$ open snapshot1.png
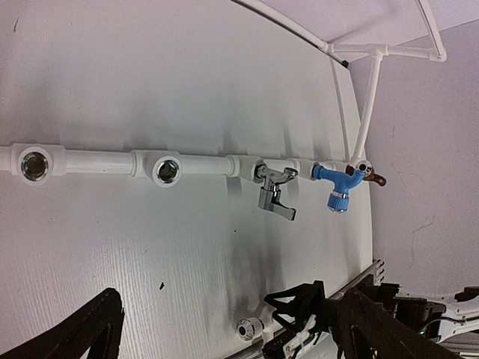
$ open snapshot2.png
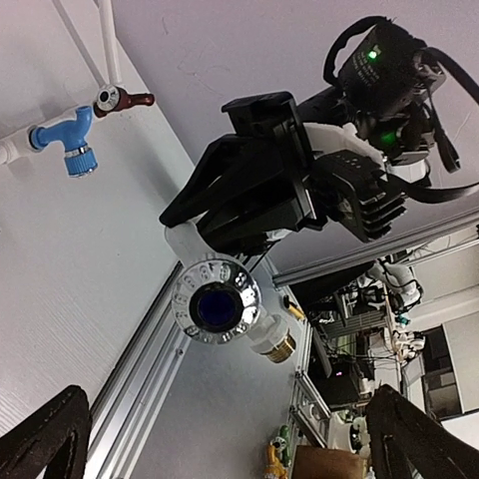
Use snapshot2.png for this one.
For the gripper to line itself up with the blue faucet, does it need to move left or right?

Left.

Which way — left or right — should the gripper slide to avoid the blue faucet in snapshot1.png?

Left.

